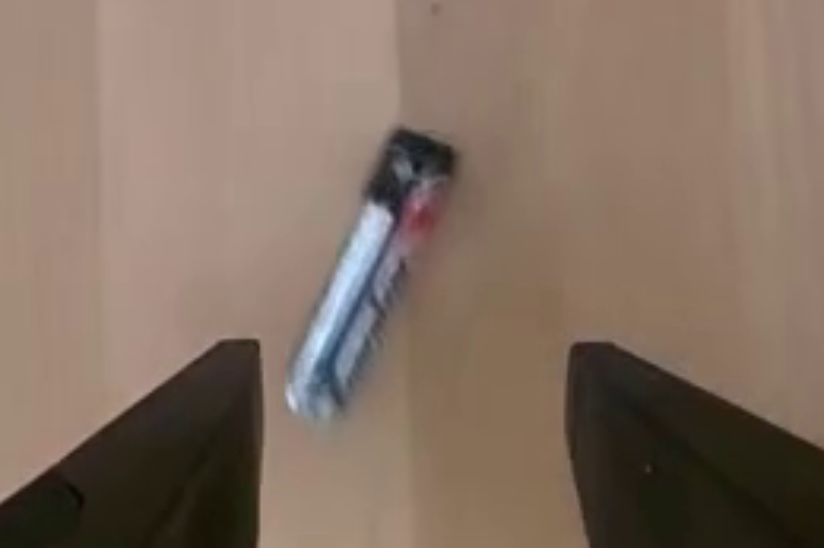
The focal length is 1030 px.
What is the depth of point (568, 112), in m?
0.150
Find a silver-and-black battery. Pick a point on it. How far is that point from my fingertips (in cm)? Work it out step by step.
Where the fingertips would meet: pixel (440, 385), depth ≈ 11.0 cm
Silver-and-black battery: pixel (416, 159), depth ≈ 15.1 cm
Forward = object depth - fingertip depth = 15.1 - 11.0 = 4.1 cm
Right of the fingertips ≈ 0.0 cm
Down from the fingertips ≈ -2.6 cm
Straight-line distance = √(forward² + right² + down²) = √(4.1² + 0.0² + (-2.6)²) = 4.9 cm
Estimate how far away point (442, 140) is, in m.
0.152
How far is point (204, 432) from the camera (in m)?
0.079
